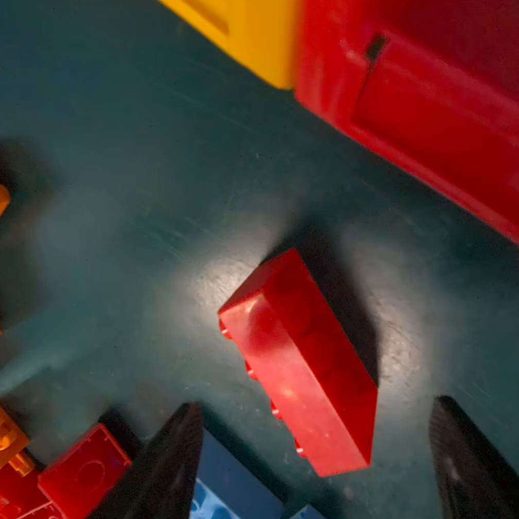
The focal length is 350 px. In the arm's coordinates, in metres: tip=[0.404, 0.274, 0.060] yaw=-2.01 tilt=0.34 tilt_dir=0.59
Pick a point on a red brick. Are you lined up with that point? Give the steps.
Red brick: at (298, 359)
Where the gripper would land: (310, 389)
Offset right in the image ≈ -0.003 m
Offset up in the image ≈ 0.009 m
Image right, in the arm's axes = (cos(yaw), sin(yaw)) = (cos(-2.01), sin(-2.01)) = (-0.425, -0.905)
Image up, in the arm's axes = (-sin(yaw), cos(yaw)) = (0.905, -0.425)
Move = offset right × image right + offset up × image up = -0.003 × (-0.425, -0.905) + 0.009 × (0.905, -0.425) = (0.009, -0.001) m
New position = tip + move = (0.404, 0.274) + (0.009, -0.001) = (0.413, 0.273) m
Length of the move = √(0.009² + (-0.001)²) = 0.009 m
Lined up (within 0.02 m)? 0.009 < 0.02, so yes
